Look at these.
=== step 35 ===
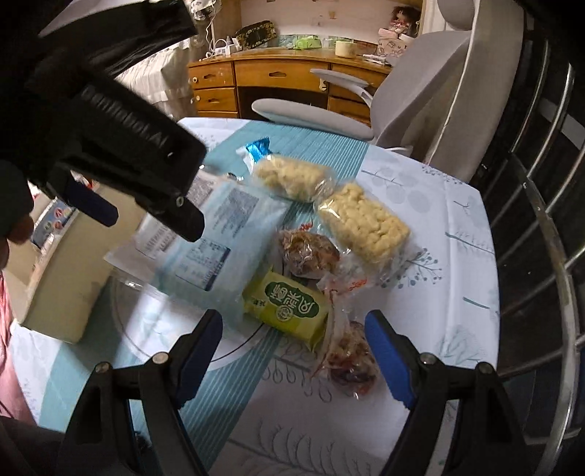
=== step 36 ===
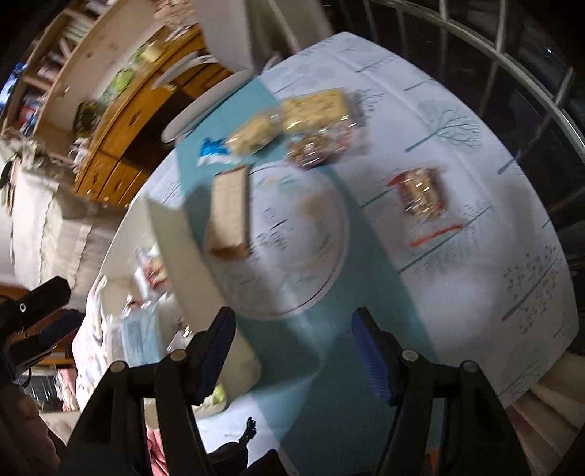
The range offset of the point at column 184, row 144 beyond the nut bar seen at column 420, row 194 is 19.6cm.
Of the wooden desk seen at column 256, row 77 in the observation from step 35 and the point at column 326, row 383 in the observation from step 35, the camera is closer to the point at column 326, row 383 in the observation from step 35.
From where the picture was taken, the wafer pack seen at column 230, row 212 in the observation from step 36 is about 29.0cm away.
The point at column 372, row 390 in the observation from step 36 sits 19.3cm from the camera.
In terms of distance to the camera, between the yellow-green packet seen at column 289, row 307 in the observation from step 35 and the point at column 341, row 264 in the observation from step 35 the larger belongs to the point at column 341, row 264 in the observation from step 35.
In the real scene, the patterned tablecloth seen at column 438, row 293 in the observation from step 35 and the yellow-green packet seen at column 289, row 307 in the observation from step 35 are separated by 15.3cm, point to point.
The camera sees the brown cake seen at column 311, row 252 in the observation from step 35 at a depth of 19.0cm.
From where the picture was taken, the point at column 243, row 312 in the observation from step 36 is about 26.4cm away.
